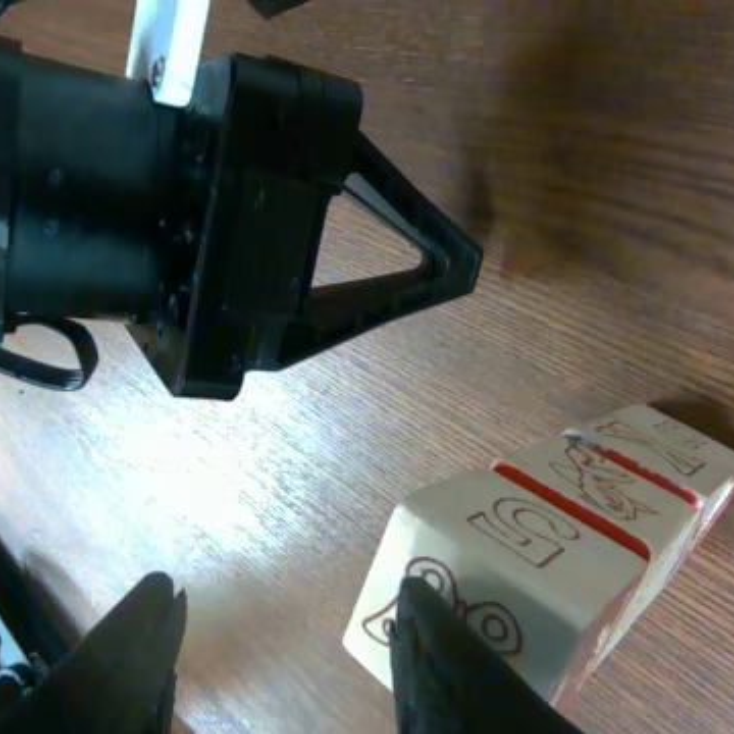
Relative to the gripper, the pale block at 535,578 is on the right.
